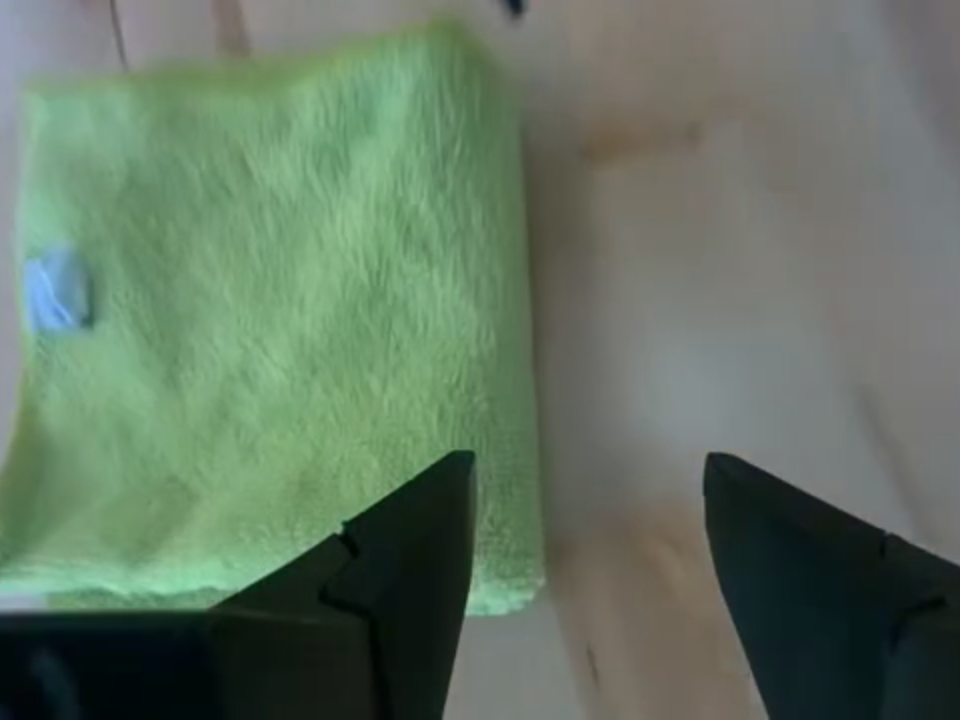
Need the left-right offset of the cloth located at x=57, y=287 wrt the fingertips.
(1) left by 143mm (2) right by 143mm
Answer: (1)
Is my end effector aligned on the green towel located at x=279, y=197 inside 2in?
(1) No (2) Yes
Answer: (1)
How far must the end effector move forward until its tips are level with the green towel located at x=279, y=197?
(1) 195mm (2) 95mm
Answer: (2)
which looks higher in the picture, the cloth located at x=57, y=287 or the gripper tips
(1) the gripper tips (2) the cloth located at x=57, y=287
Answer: (2)
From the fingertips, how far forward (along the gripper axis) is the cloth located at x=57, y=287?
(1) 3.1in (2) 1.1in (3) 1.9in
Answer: (1)
